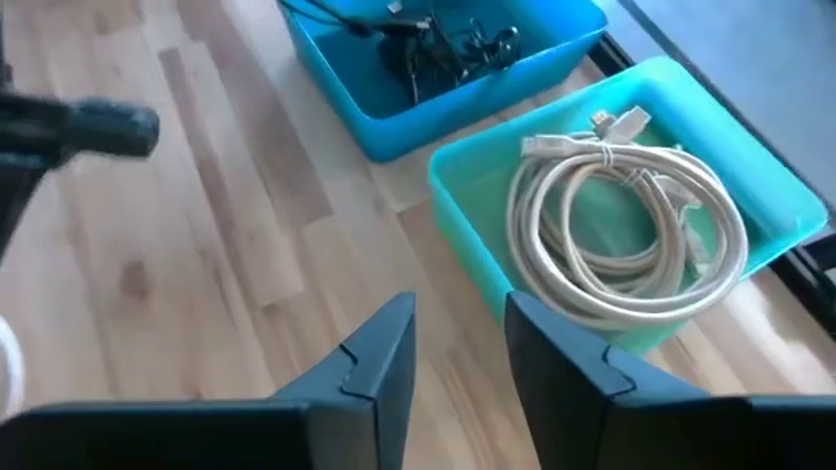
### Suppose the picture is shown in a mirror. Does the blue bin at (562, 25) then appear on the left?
Yes.

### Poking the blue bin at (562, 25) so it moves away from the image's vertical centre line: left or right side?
Left.

